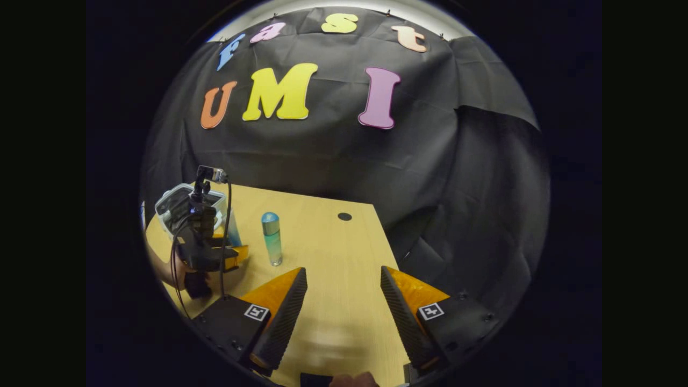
**What's the camera depth reading for the point at (293, 259)?
[A] 71 cm
[B] 25 cm
[C] 42 cm
[D] 120 cm**
[C]

**What's the camera depth reading for the point at (305, 188)?
[A] 46 cm
[B] 27 cm
[C] 79 cm**
[C]

**What's the camera depth reading for the point at (478, 247)?
[A] 31 cm
[B] 58 cm**
[B]

**What's the camera depth reading for the point at (212, 157)?
[A] 427 cm
[B] 130 cm
[C] 71 cm
[D] 235 cm**
[C]

**What's the camera depth reading for the point at (454, 125)?
[A] 285 cm
[B] 136 cm
[C] 65 cm**
[C]

**What's the camera depth reading for the point at (473, 266)?
[A] 59 cm
[B] 27 cm**
[A]

